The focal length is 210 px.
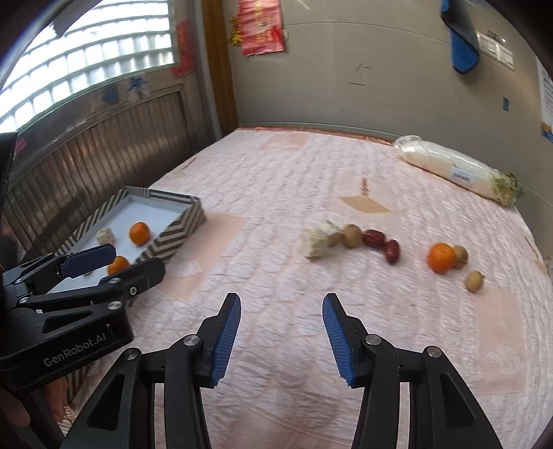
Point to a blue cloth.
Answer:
(465, 41)

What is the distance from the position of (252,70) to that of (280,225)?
70.8cm

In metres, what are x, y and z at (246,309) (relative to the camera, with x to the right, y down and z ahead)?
(-0.028, 0.058, 0.185)

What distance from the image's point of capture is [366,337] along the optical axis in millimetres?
76

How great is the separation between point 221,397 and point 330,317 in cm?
10.9

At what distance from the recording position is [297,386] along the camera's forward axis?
5.25 inches

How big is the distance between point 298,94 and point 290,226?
0.616 metres

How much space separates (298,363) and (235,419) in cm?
6.7

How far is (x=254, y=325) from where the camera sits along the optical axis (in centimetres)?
17.3

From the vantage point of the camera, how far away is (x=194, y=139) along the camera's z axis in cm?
64.5

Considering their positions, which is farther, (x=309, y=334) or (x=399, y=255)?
(x=399, y=255)

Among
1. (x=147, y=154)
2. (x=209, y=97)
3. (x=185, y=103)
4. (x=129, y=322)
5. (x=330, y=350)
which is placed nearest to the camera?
(x=129, y=322)

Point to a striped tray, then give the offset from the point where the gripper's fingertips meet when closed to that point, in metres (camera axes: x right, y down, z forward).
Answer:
(172, 234), offset (-0.125, -0.049, 0.102)

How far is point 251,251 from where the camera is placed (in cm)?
23.5

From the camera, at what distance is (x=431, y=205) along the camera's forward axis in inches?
10.98

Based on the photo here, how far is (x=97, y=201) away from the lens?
1.256 feet

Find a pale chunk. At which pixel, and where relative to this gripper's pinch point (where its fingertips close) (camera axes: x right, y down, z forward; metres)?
[317,242], offset (0.037, -0.039, 0.075)

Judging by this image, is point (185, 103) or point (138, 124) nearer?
point (138, 124)

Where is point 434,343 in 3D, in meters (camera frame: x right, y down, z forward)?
(0.141, 0.088, 0.137)

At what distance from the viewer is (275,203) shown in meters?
0.299

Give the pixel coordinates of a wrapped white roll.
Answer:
(456, 171)
